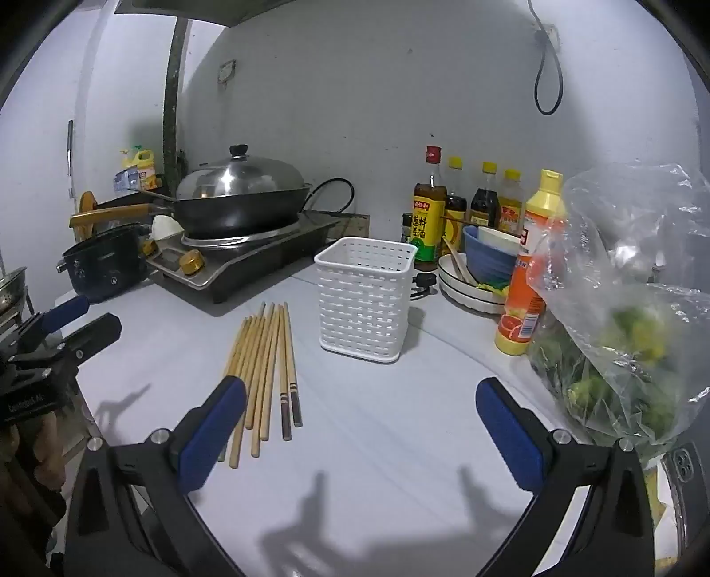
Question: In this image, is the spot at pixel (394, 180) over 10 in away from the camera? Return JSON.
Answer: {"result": true}

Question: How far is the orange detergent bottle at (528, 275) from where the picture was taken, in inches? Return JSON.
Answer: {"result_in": 8}

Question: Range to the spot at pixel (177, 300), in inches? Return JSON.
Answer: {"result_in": 17}

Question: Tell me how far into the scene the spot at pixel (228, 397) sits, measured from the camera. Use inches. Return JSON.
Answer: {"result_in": 3}

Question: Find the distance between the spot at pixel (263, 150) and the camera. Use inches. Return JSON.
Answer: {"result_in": 30}

